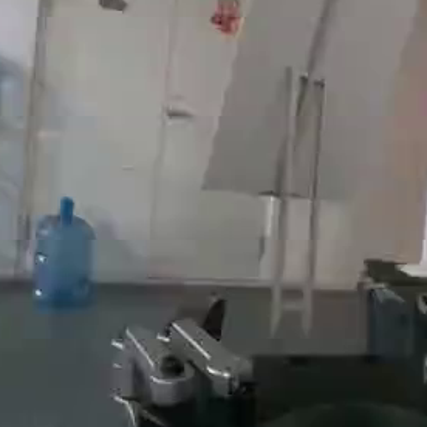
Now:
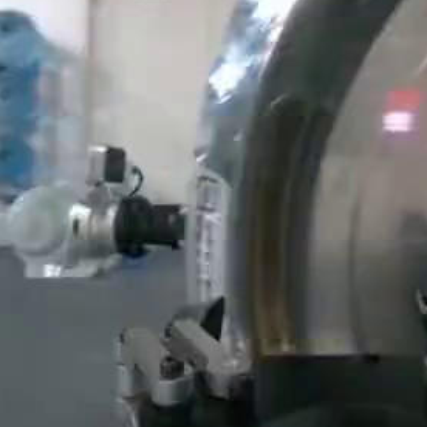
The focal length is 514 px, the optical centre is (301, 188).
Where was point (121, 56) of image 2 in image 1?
[72, 73]
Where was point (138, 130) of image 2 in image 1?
[89, 155]
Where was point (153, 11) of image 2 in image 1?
[111, 27]
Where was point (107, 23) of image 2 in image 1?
[58, 37]
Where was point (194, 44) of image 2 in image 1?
[152, 64]
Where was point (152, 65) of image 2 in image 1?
[105, 84]
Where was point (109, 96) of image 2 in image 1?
[55, 115]
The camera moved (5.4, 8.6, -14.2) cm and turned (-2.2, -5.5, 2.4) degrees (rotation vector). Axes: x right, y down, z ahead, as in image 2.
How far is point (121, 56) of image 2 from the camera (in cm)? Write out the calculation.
Match in image 1: (72, 73)
Lens distortion: small
Corrected for the turn = (72, 73) rotated by (2.2, 5.5, -2.4) degrees = (122, 65)
Disparity in y = 65 − 56 = 9 px, too small to triangulate
Depth by eye ≈ 301.8 cm
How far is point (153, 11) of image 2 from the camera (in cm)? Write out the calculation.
Match in image 1: (111, 27)
Lens distortion: small
Corrected for the turn = (111, 27) rotated by (2.2, 5.5, -2.4) degrees = (157, 17)
Disparity in y = 17 − 11 = 6 px, too small to triangulate
Depth by eye ≈ 303.6 cm
